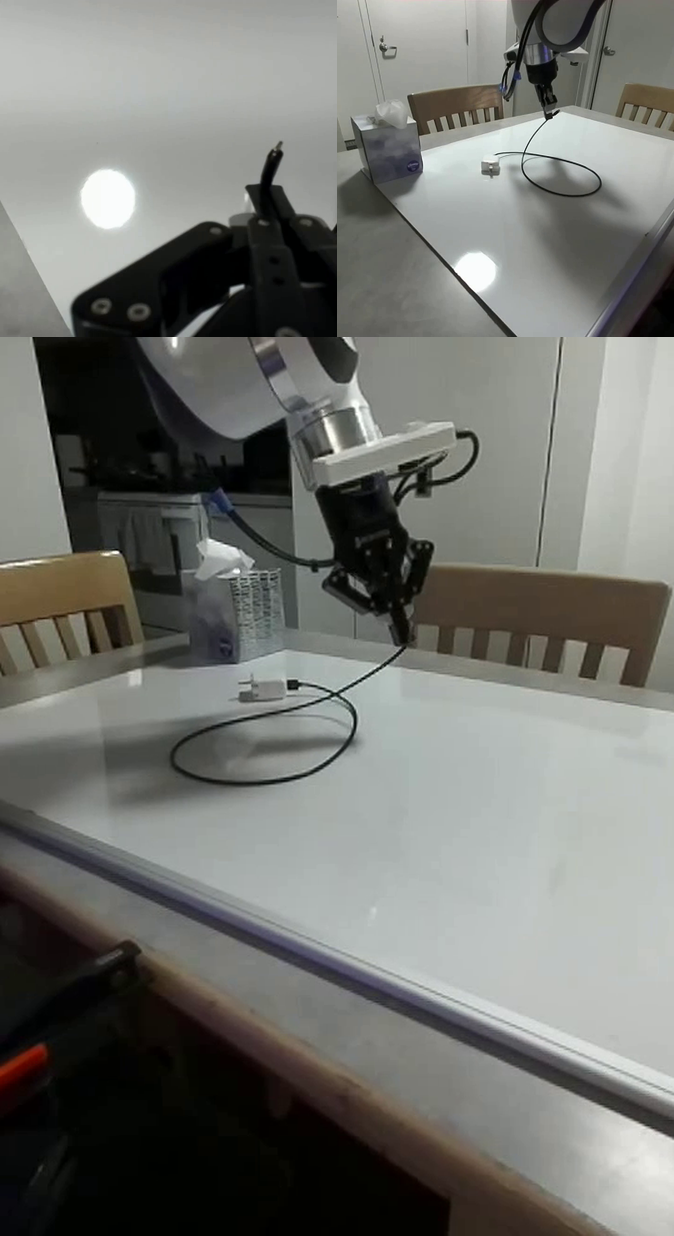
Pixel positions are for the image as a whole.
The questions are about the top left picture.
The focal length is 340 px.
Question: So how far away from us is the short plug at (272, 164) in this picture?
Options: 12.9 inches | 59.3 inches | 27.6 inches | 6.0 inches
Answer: 6.0 inches

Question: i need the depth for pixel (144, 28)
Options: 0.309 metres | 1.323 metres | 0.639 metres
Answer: 0.309 metres

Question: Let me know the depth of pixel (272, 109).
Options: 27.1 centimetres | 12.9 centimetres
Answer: 27.1 centimetres

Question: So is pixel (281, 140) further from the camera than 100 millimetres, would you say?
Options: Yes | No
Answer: Yes

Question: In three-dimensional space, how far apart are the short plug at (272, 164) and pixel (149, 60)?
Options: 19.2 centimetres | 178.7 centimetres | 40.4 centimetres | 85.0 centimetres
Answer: 19.2 centimetres

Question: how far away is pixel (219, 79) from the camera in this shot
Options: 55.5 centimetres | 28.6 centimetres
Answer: 28.6 centimetres

